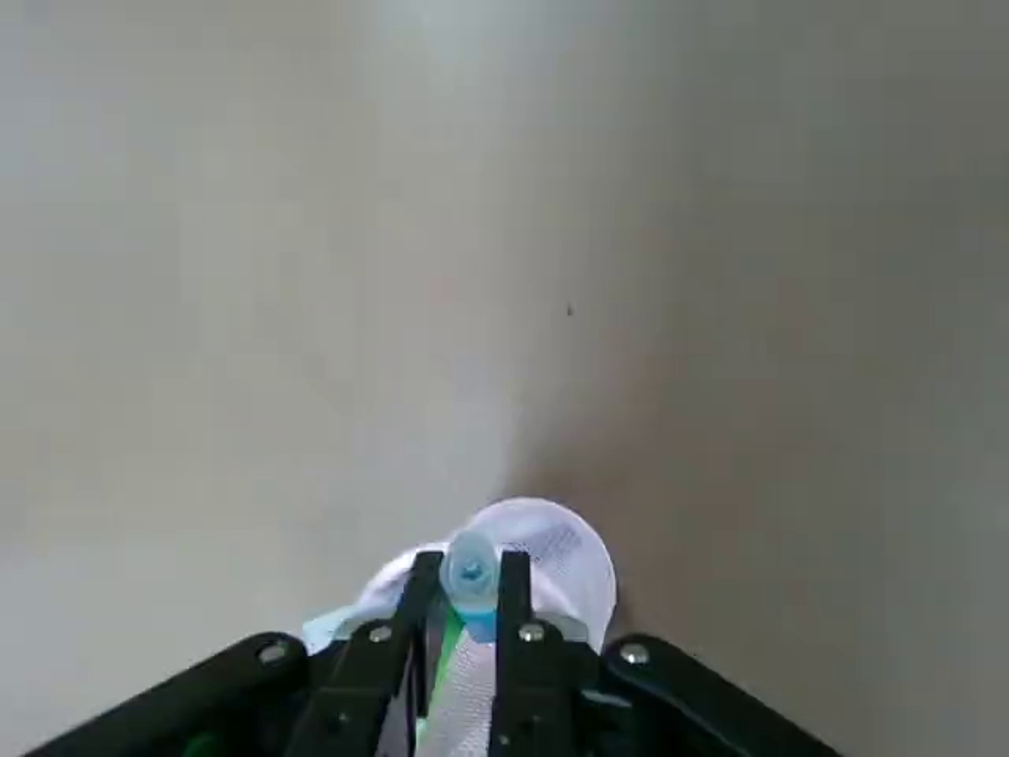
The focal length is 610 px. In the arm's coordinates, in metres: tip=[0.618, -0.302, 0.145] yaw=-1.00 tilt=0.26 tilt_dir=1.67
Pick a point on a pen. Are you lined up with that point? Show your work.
Pen: at (472, 578)
Going straight down, the gripper lands at: (474, 585)
Gap right in the picture ≈ 0.002 m
Gap up in the picture ≈ 0.005 m
Picture right, in the arm's axes = (cos(yaw), sin(yaw)) = (cos(-1.00), sin(-1.00)) = (0.540, -0.841)
Picture up, in the arm's axes = (-sin(yaw), cos(yaw)) = (0.841, 0.540)
Move = gap right * picture right + gap up * picture up = 0.002 * (0.540, -0.841) + 0.005 * (0.841, 0.540) = (0.005, 0.001) m
Goal = tip + move = (0.618, -0.302) + (0.005, 0.001) = (0.623, -0.301) m
Length of the move = sqrt(0.005^2 + 0.001^2) = 0.005 m
Lined up (within 0.02 m)? 0.005 < 0.02, so yes
